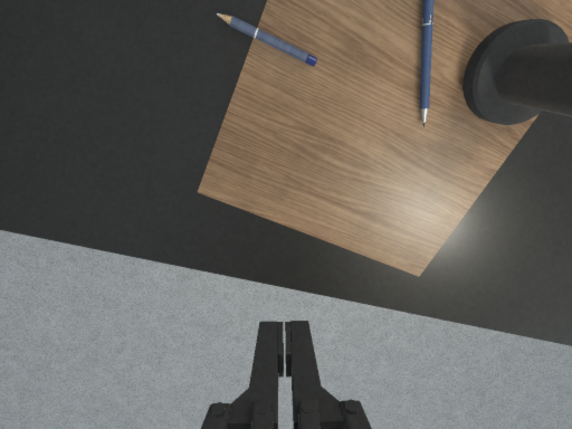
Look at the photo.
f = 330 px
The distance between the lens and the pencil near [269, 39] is 285 mm.
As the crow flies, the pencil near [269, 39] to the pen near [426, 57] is 143 mm.
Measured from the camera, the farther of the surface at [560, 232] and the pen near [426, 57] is the surface at [560, 232].
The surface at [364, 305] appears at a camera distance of 1593 mm.
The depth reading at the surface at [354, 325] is 1645 mm.
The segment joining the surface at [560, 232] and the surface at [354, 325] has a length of 1358 mm.
